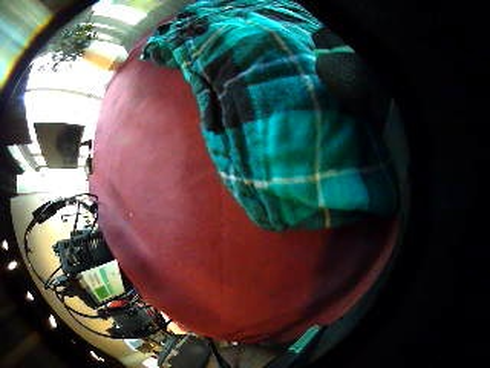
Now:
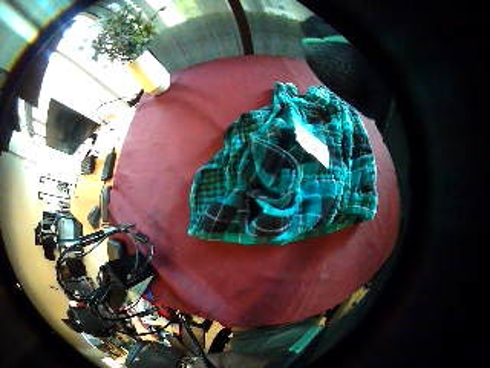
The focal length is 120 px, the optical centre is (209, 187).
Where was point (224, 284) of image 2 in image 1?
[217, 205]
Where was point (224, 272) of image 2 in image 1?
[211, 181]
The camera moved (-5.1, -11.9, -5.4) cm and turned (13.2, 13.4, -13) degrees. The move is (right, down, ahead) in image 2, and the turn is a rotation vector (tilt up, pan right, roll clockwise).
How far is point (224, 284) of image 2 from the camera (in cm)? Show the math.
In image 1: (217, 205)
Lens distortion: too large to triangulate
Depth ≈ 16.2 cm
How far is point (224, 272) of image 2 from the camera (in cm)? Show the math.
In image 1: (211, 181)
Lens distortion: too large to triangulate
Depth ≈ 16.7 cm
